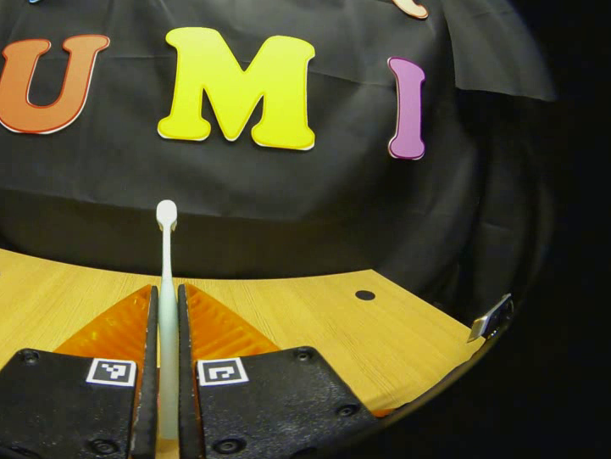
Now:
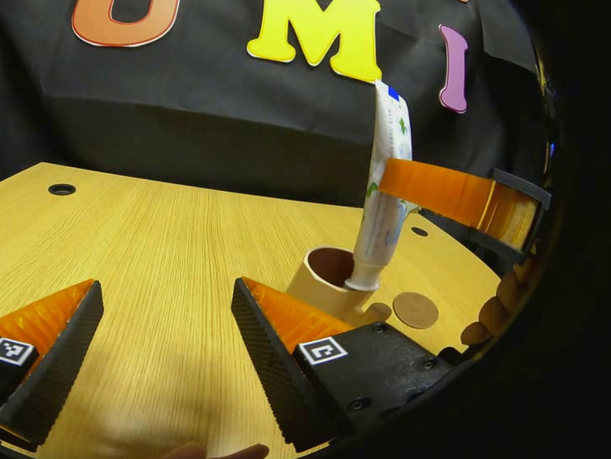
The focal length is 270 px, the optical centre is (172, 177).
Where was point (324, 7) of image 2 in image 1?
[245, 65]
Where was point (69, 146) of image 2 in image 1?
[0, 230]
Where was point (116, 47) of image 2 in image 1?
[32, 134]
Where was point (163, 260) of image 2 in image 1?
hidden
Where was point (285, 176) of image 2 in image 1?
[207, 259]
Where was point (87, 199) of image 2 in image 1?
[7, 285]
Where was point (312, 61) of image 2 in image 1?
[230, 135]
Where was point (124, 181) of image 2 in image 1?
[45, 267]
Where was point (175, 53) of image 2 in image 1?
[87, 138]
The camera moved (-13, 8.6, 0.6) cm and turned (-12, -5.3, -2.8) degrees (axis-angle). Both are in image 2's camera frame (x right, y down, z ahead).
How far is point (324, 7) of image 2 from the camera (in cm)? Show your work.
In image 1: (245, 65)
Lens distortion: too large to triangulate
Depth by eye ≈ 42.8 cm
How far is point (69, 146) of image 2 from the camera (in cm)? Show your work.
In image 1: (0, 230)
Lens distortion: too large to triangulate
Depth by eye ≈ 60.0 cm
